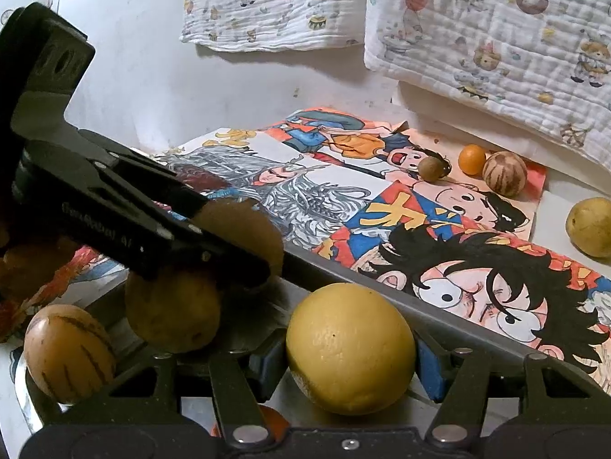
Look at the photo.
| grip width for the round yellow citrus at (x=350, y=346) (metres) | 0.047 |
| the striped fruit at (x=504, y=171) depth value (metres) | 0.326 |
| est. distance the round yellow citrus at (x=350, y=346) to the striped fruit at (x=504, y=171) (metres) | 0.293 |
